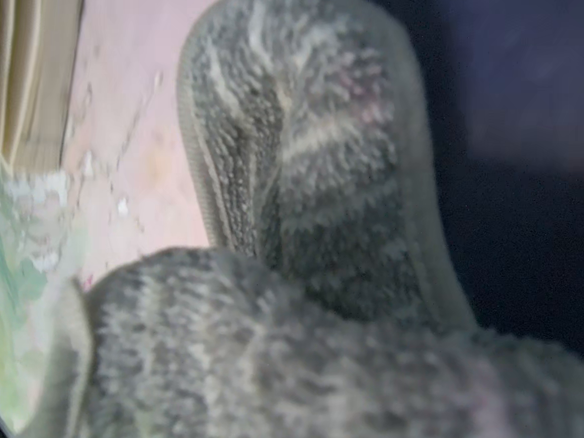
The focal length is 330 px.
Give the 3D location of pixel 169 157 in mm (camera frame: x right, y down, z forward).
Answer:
(-42, -19, 122)

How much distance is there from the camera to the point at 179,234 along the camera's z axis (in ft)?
0.41

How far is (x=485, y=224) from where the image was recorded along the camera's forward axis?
0.07 metres

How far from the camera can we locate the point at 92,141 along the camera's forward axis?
5.65 inches

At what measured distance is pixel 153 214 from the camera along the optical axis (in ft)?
0.43

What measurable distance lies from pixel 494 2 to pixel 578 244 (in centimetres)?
4.9

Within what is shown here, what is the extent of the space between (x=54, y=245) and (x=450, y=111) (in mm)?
183

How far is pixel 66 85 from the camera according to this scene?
14.4 cm

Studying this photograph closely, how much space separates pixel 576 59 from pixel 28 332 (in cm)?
26.6

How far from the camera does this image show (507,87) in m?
0.07

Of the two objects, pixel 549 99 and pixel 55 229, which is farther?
pixel 55 229

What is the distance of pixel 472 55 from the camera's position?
72 millimetres

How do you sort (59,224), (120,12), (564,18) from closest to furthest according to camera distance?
1. (564,18)
2. (120,12)
3. (59,224)

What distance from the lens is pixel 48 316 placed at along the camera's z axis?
186 mm

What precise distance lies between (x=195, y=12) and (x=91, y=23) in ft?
0.17

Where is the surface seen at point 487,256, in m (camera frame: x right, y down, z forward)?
(0.045, 0.008, 0.074)

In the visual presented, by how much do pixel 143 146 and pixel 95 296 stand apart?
7.4 centimetres

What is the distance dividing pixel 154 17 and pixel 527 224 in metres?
0.12

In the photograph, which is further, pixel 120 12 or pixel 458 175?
pixel 120 12

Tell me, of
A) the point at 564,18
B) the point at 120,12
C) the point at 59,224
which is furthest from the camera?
the point at 59,224

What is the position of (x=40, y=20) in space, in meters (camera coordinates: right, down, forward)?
(-0.086, -0.062, 0.128)

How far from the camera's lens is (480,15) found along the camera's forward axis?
0.07 meters

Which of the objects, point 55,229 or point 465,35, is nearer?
point 465,35
